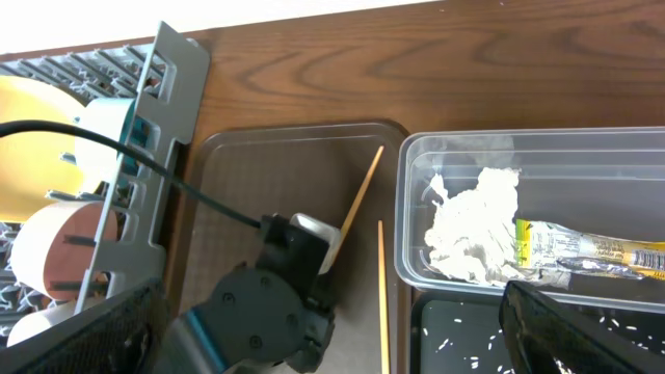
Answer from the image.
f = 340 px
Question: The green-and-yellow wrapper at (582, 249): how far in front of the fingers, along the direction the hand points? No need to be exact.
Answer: 0.18 meters from the fingertips.

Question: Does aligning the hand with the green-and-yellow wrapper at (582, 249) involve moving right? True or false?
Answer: True

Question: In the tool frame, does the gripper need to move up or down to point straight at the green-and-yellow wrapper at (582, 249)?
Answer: The gripper should go down.

